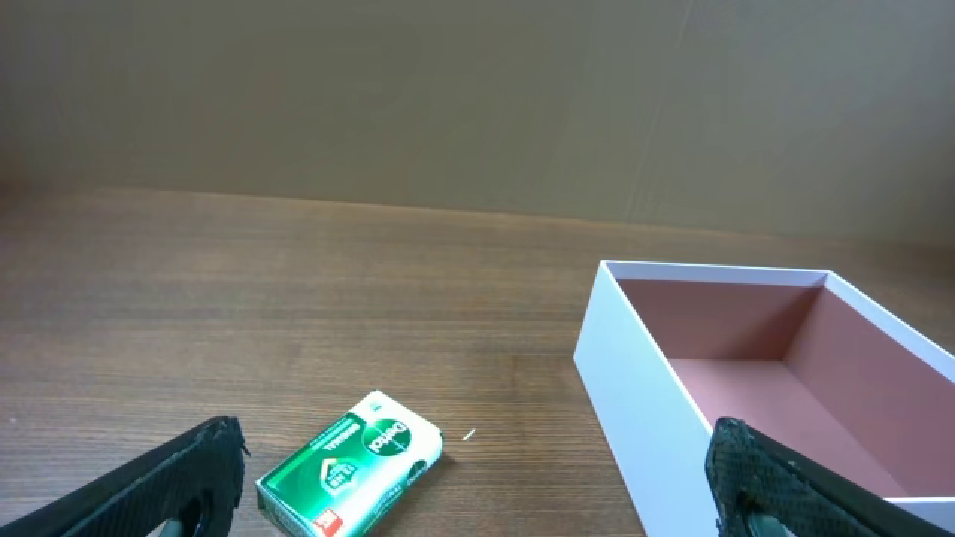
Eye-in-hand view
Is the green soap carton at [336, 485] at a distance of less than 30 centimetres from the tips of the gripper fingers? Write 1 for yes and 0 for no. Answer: 1
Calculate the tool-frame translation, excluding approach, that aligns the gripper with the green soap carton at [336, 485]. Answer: 7.1 centimetres left; 13.3 centimetres down
